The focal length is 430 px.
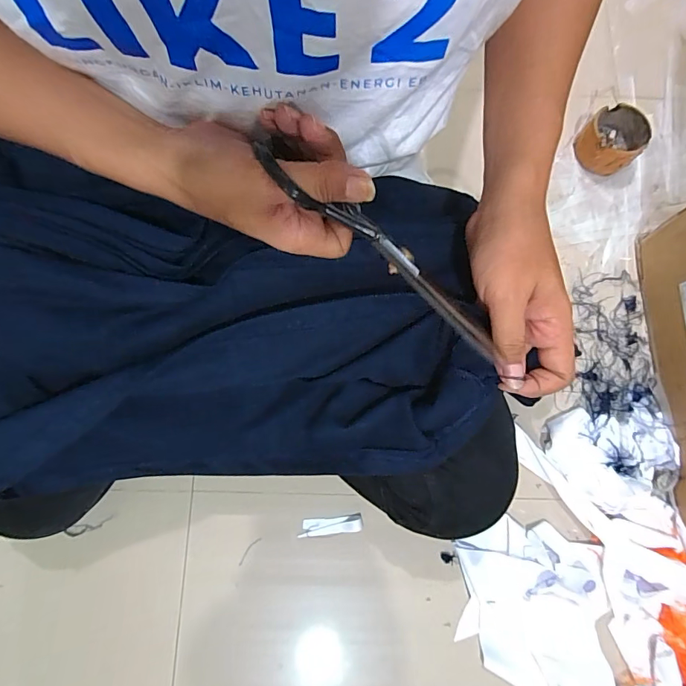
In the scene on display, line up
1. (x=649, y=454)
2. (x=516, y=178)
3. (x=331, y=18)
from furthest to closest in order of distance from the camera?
(x=649, y=454) → (x=516, y=178) → (x=331, y=18)

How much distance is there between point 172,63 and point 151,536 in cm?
47.1

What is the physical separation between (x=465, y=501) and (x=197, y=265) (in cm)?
30.8

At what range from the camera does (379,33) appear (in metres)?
0.237

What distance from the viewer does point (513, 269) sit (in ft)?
0.949

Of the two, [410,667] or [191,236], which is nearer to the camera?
[191,236]

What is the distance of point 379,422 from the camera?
381 millimetres

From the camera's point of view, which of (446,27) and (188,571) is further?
(188,571)

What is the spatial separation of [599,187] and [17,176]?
71.0 centimetres

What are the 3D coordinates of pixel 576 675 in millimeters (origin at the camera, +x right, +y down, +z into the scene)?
(260, 369, 474)

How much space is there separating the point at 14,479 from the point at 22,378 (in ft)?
0.270

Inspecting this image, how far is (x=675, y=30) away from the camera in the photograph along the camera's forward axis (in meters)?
0.697

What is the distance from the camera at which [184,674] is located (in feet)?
1.552

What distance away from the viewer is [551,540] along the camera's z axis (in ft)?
1.687

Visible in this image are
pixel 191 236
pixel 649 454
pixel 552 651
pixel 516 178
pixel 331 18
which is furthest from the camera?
pixel 649 454

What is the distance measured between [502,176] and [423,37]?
108 millimetres

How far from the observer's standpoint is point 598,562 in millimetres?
509

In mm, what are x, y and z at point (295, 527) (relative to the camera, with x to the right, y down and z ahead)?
(-57, 221, 511)

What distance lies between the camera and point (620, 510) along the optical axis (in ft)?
1.652

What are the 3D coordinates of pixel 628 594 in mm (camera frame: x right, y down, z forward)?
(332, 293, 496)

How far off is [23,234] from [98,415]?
14.5cm

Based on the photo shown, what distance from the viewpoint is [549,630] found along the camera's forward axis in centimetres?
48.1

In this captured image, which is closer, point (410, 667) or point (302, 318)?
point (302, 318)
